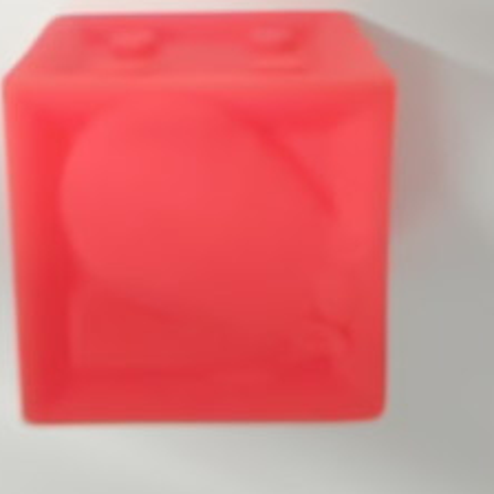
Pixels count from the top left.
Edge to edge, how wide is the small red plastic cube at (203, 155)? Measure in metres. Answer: 0.053 m
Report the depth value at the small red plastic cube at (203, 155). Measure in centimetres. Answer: 15.4 cm
